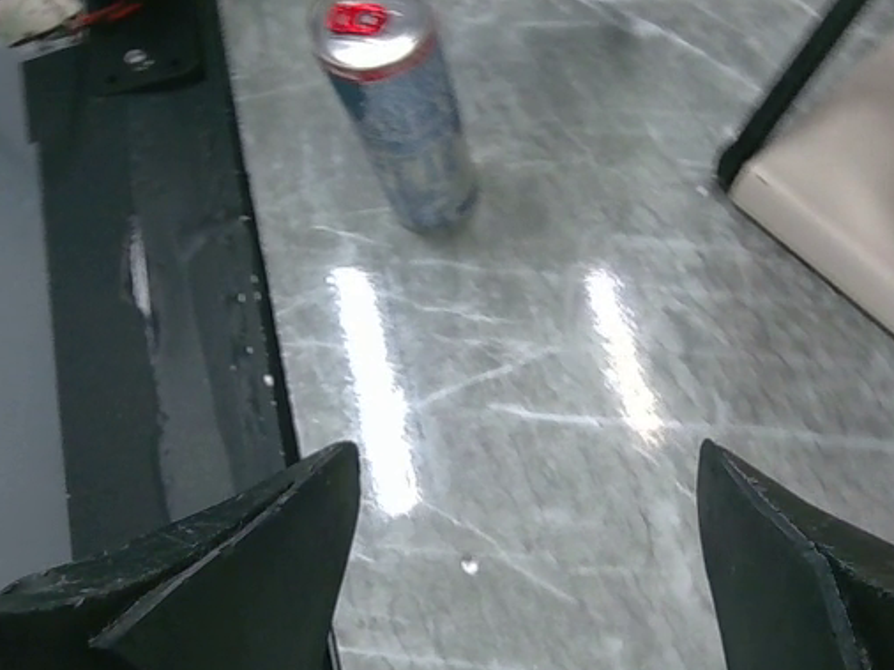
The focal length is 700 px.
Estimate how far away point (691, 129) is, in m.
0.414
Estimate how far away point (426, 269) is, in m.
0.395
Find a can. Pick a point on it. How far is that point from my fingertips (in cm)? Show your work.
Where the fingertips would meet: pixel (523, 461), depth: about 14.9 cm
Can: pixel (371, 23), depth: about 28.3 cm
Forward = object depth - fingertip depth = 28.3 - 14.9 = 13.4 cm
Right of the fingertips: about -6.7 cm
Down from the fingertips: about -16.2 cm
Total distance = sqrt(forward^2 + right^2 + down^2) = sqrt(13.4^2 + (-6.7)^2 + (-16.2)^2) = 22.1 cm
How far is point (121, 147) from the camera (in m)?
0.425
